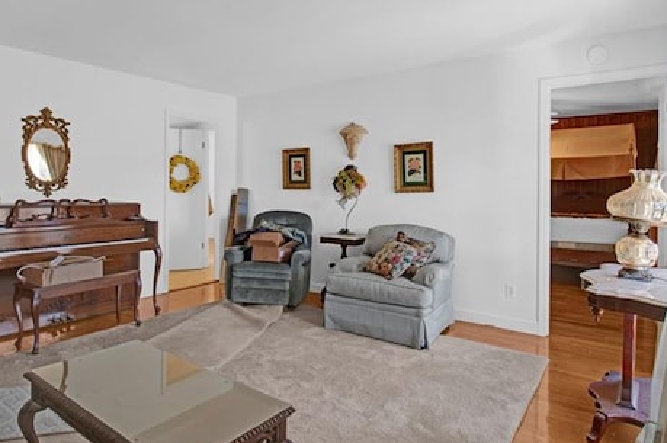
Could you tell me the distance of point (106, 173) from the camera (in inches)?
169

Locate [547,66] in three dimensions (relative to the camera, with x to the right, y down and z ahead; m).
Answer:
(1.77, -1.30, 3.65)

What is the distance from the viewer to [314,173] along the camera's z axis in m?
5.03

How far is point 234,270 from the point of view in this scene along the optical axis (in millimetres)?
4367

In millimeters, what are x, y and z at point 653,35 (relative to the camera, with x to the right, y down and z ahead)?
(2341, -1374, 3250)

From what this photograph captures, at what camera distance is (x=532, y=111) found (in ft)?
12.3

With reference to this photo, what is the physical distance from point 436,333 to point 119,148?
351 cm

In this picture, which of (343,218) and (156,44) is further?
(343,218)

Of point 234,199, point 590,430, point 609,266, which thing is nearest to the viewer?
point 590,430

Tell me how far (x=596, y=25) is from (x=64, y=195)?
183 inches

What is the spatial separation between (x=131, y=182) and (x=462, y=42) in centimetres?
349

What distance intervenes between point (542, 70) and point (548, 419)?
105 inches

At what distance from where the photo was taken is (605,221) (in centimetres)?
538

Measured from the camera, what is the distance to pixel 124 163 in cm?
442

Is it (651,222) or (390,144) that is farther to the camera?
(390,144)

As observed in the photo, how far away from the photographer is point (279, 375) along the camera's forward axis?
9.59 feet

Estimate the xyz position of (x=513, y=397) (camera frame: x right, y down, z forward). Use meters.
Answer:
(1.05, 1.03, 2.72)

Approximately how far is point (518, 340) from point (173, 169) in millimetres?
4858

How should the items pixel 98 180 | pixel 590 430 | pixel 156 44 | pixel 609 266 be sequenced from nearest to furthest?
pixel 590 430 < pixel 609 266 < pixel 156 44 < pixel 98 180

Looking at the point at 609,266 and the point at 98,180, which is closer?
the point at 609,266

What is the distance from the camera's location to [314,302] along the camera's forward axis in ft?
15.6

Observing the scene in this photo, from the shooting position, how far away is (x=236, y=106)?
18.6ft

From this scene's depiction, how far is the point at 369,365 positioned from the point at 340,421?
743 millimetres
